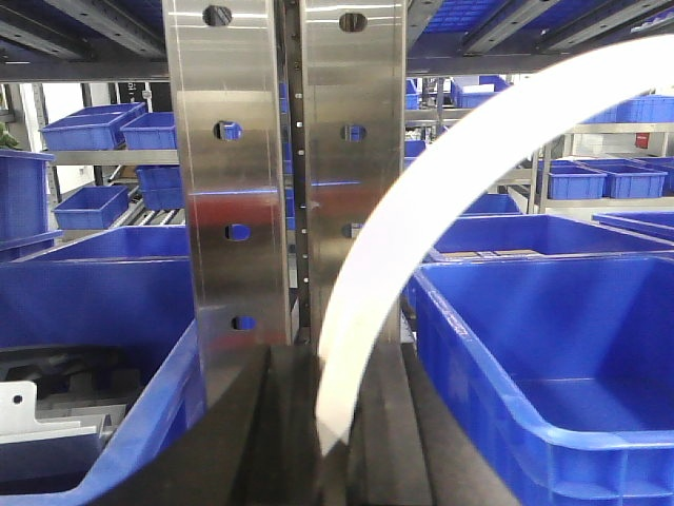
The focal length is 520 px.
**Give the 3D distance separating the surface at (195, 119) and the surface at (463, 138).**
About 148mm apart.

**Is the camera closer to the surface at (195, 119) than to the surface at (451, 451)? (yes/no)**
no

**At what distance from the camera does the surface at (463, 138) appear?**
93mm, roughly.

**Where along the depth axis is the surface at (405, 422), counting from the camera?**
I'd estimate 85mm.

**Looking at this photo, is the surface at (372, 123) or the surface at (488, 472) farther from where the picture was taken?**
The more distant is the surface at (372, 123).

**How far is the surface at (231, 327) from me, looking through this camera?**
248mm, roughly.

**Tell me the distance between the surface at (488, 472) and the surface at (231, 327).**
Around 187mm.

